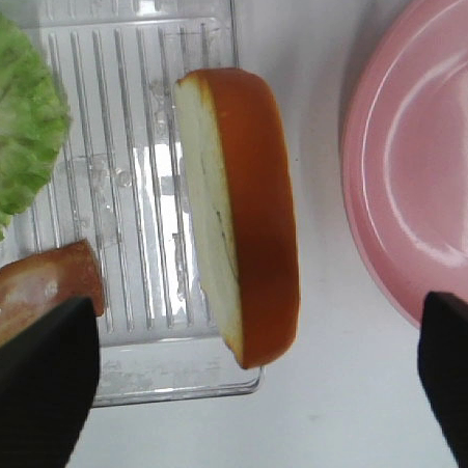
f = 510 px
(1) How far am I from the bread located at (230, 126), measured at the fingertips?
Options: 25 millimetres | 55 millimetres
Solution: 55 millimetres
